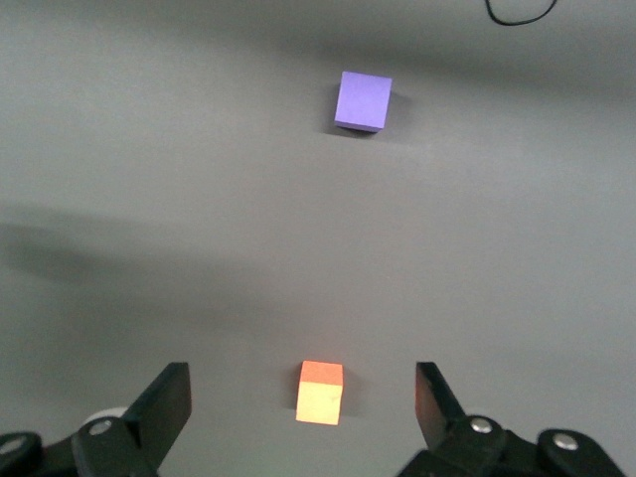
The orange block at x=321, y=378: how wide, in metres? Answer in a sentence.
For the orange block at x=321, y=378, the width is 0.059m.
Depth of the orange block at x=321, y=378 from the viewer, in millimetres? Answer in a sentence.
The camera is separated from the orange block at x=321, y=378 by 555mm.
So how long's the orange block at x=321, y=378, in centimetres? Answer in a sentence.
A ruler laid along the orange block at x=321, y=378 would read about 8.3cm.
